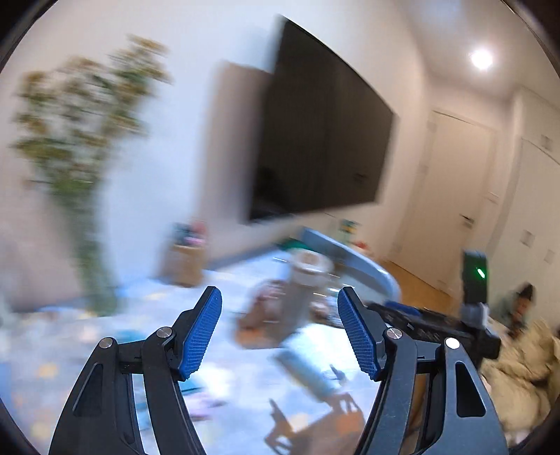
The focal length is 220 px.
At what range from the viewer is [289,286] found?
35.2 centimetres

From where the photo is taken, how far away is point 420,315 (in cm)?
18.7

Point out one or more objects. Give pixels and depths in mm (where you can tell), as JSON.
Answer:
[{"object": "person", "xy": [521, 304]}, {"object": "leafy plant", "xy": [81, 157]}, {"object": "pale play mat", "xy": [87, 350]}, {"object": "large dark TV", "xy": [322, 139], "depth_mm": 592}]

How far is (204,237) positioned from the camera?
1.620ft

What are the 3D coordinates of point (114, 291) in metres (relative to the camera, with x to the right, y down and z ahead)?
(-0.364, 0.129, 0.368)

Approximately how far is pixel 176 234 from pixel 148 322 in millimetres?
221

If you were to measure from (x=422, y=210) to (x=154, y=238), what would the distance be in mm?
2691

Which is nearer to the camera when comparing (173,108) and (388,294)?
(173,108)

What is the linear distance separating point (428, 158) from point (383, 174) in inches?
62.00

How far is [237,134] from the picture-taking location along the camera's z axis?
19.74 inches

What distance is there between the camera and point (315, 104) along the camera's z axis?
0.510 meters

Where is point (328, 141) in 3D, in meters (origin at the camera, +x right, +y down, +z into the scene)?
(0.160, -0.287, 0.616)

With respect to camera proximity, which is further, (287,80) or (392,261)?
(392,261)

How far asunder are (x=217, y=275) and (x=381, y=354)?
0.540 m

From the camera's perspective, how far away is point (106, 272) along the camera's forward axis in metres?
0.349

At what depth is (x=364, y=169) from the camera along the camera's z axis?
87.3 centimetres

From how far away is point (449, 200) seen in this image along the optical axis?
186.8cm

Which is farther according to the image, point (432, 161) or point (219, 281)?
point (432, 161)
